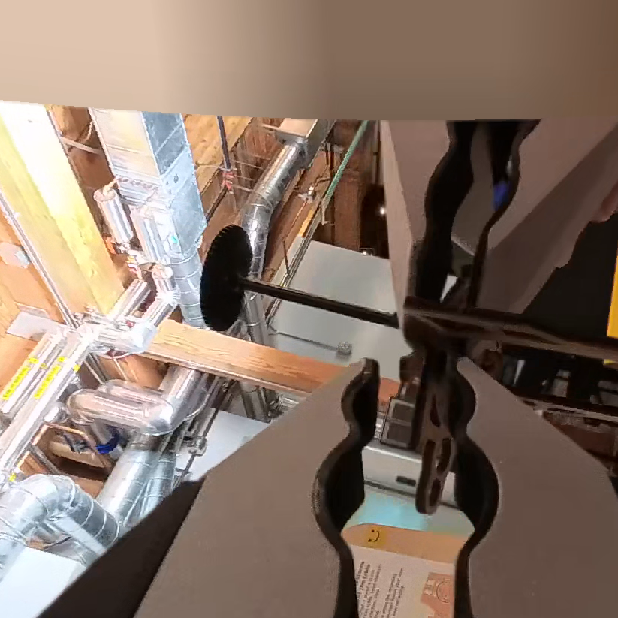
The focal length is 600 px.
If you stretched a string from point (119, 165) straight to point (256, 371), how long would it be?
A: 3 ft B: 4 ft
=> B
If you stretched a string from point (232, 273) straight to point (259, 540), how long would it be?
A: 8 ft B: 15 ft
=> A
If you stretched a string from point (411, 523) straight to point (426, 537), how long would it be?
A: 23 ft B: 14 ft C: 5 ft D: 8 ft
=> B
Please report the distance between the lens and point (411, 523).
A: 9 ft B: 15 ft
=> B
Looking at this photo, what's the depth of point (232, 273)?
A: 12 ft B: 8 ft
=> B
Need depth of point (119, 165) from the camera.
A: 11 ft B: 23 ft
=> A
What's the depth of point (256, 371) in this frame?
A: 20 ft B: 58 ft C: 34 ft D: 12 ft
=> D
distance camera point (426, 537)
A: 1 ft B: 2 ft
=> B
